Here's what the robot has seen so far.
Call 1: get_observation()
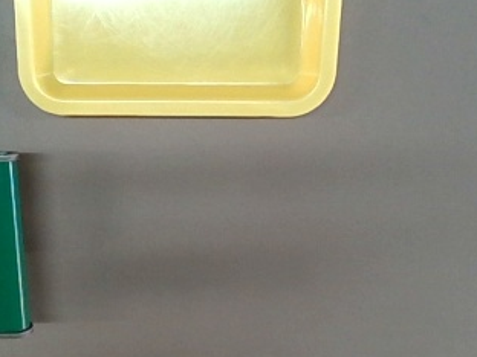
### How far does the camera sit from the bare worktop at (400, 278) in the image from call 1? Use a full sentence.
The scene depth at the bare worktop at (400, 278) in the image from call 1 is 58.4 centimetres.

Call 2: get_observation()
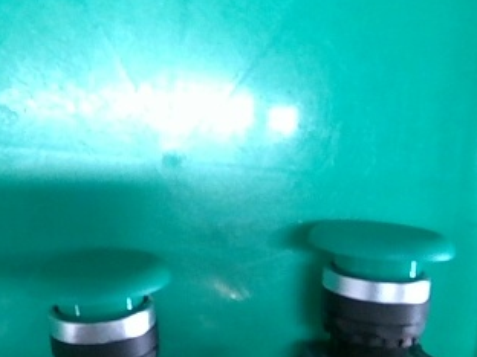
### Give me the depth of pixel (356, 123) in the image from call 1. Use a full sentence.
In camera coordinates, pixel (356, 123) in the image from call 1 has a depth of 54.8 centimetres.

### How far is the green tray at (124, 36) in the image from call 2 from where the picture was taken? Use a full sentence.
The scene depth at the green tray at (124, 36) in the image from call 2 is 17.6 centimetres.

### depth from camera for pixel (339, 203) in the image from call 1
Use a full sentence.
The range from the camera to pixel (339, 203) in the image from call 1 is 56.3 centimetres.

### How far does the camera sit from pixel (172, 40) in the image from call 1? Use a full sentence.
Pixel (172, 40) in the image from call 1 appears at a camera distance of 51.6 centimetres.

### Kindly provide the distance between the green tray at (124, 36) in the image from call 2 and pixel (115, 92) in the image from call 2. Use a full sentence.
In the real scene, the green tray at (124, 36) in the image from call 2 and pixel (115, 92) in the image from call 2 are separated by 1.7 centimetres, point to point.

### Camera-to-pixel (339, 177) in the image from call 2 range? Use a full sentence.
Pixel (339, 177) in the image from call 2 sits 19.1 centimetres from the camera.

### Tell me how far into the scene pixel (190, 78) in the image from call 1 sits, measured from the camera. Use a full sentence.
Looking through the camera, pixel (190, 78) in the image from call 1 is about 52.5 centimetres away.

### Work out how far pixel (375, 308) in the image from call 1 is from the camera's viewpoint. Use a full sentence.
The distance from the camera to pixel (375, 308) in the image from call 1 comes out to 58.8 centimetres.

